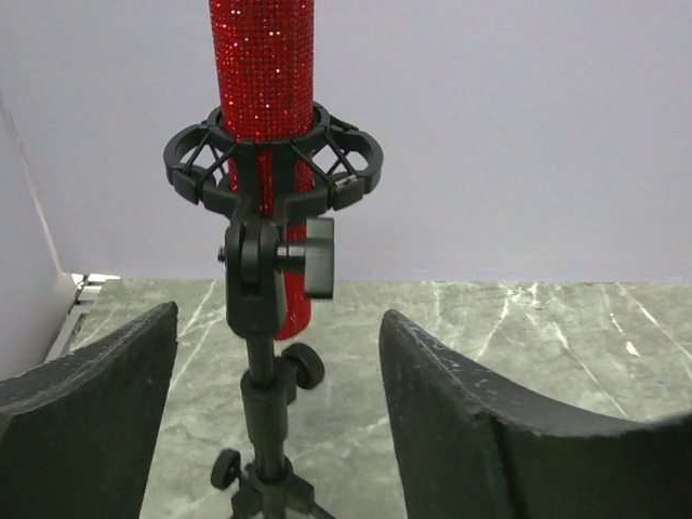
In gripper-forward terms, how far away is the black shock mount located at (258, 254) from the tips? About 1.5 centimeters.
